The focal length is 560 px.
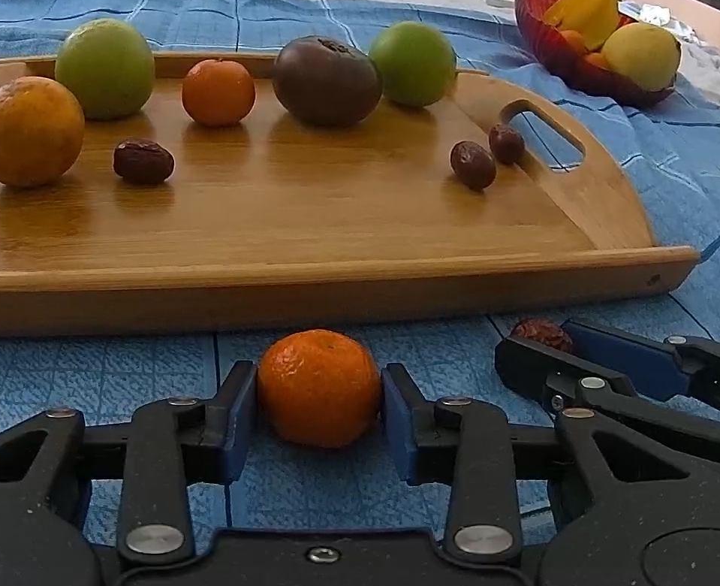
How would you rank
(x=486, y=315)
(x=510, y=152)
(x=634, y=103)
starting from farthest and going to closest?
(x=634, y=103), (x=510, y=152), (x=486, y=315)

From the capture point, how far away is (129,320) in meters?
0.17

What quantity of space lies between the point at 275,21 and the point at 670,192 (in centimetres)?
39.8

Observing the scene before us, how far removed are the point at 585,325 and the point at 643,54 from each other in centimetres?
45.3

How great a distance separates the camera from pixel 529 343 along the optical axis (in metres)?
0.18

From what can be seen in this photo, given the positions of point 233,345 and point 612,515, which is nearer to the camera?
point 612,515

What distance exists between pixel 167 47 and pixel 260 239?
0.928 feet

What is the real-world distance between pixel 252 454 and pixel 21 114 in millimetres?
171

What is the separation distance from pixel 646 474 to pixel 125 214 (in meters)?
0.22

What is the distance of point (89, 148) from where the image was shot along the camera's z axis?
10.35 inches

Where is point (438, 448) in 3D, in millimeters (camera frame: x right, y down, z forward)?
(15, 29, 101)

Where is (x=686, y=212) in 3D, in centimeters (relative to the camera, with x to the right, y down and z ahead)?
(21.9, -4.9, 32.7)

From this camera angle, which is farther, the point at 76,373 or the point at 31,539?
the point at 76,373

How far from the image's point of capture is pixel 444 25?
24.04 inches

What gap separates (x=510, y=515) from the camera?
2.72 inches

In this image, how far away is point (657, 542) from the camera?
0.06 meters

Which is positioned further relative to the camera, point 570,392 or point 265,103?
point 265,103

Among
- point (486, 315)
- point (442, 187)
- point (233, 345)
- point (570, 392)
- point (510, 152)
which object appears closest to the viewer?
point (570, 392)

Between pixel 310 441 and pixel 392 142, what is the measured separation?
21.7cm

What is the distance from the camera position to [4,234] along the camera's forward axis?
0.659ft

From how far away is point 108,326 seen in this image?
0.569ft

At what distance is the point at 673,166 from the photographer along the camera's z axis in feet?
1.23

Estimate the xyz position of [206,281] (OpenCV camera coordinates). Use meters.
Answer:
(-0.049, -0.003, 0.174)
